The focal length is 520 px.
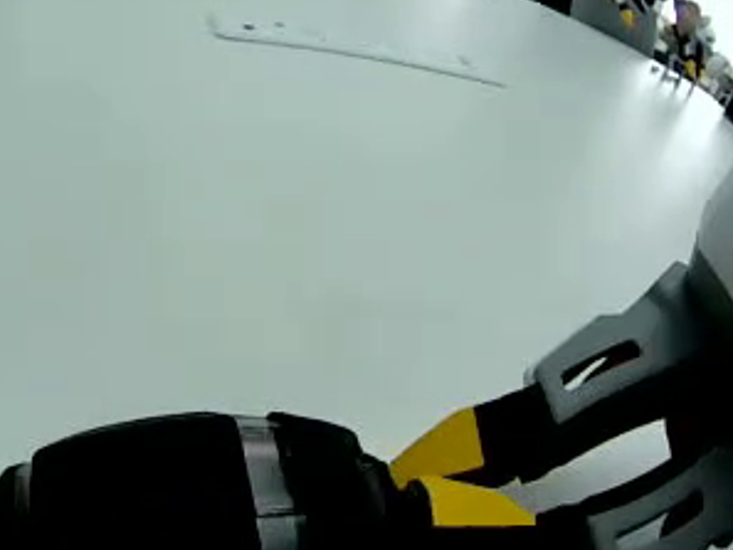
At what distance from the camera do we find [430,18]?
62.8cm

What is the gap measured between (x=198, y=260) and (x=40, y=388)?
89 mm

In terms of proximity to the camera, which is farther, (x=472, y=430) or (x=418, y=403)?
(x=418, y=403)

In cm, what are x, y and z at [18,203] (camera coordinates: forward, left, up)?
(19.9, 15.8, 3.3)

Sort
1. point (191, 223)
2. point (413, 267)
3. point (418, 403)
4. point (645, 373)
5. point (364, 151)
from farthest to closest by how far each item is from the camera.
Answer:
point (364, 151) → point (413, 267) → point (191, 223) → point (418, 403) → point (645, 373)

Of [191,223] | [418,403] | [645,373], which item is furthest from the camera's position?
[191,223]

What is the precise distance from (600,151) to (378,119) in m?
0.28

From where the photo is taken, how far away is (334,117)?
0.34m

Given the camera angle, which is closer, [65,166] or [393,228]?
[65,166]

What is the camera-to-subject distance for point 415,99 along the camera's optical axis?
41.1 centimetres

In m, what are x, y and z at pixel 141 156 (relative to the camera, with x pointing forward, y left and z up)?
(0.250, 0.116, 0.063)

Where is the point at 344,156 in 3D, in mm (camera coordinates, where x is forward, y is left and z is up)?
(312, 12, 71)

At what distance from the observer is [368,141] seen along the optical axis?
336mm

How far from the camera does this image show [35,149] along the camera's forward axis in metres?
0.23

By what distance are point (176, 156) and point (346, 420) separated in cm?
16.5

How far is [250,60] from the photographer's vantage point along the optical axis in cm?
36.7

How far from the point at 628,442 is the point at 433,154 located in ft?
0.73

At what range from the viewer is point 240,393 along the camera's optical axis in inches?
7.18

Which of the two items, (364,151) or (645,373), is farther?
(364,151)

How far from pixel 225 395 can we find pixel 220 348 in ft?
0.07

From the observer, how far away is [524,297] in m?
0.28

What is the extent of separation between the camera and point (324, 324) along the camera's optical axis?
0.22 metres

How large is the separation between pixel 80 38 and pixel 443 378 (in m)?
0.34
